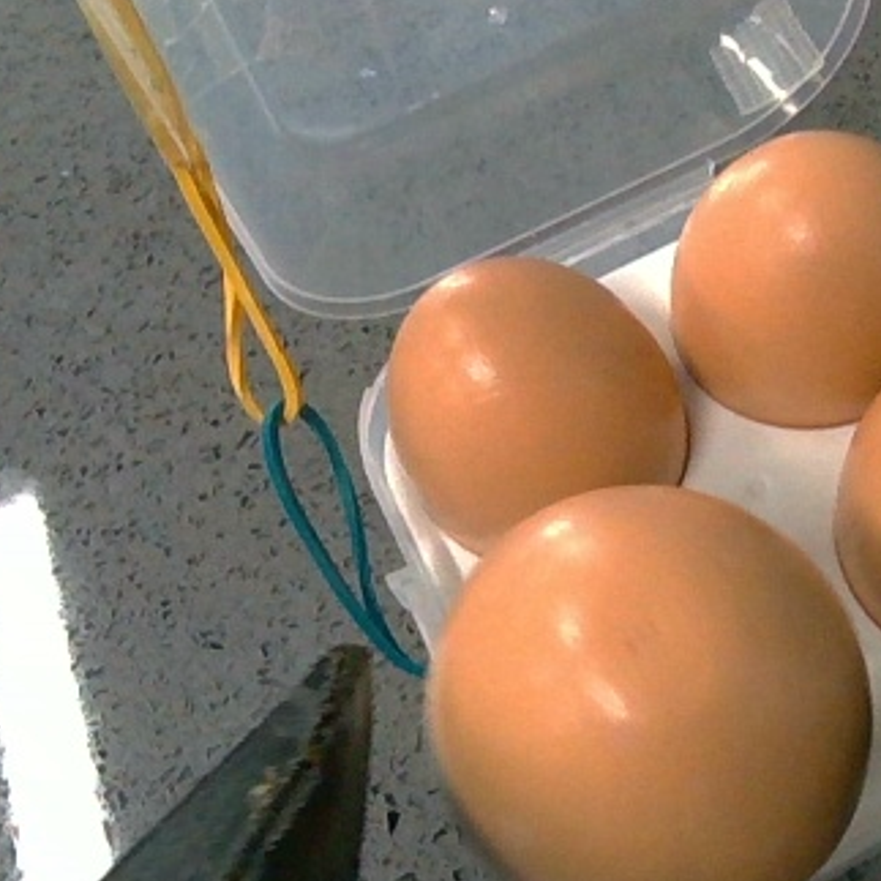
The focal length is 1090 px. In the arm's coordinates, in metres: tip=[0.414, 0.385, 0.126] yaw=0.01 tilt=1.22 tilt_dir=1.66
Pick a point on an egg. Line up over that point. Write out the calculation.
Egg: at (650, 707)
Going straight down, the gripper lands at: (614, 677)
Gap right in the picture ≈ 0.004 m
Gap up in the picture ≈ -0.008 m
Picture right, in the arm's axes = (cos(yaw), sin(yaw)) = (cos(0.01), sin(0.01)) = (1.000, 0.010)
Picture up, in the arm's axes = (-sin(yaw), cos(yaw)) = (-0.010, 1.000)
Move = gap right × picture right + gap up × picture up = 0.004 × (1.000, 0.010) + (-0.008) × (-0.010, 1.000) = (0.004, -0.008) m
Target = tip + move = (0.414, 0.385) + (0.004, -0.008) = (0.418, 0.377) m
Distance to move = √(0.004² + (-0.008)²) = 0.009 m
Lined up to begin with (within 0.02 m)? 0.009 < 0.02, so yes
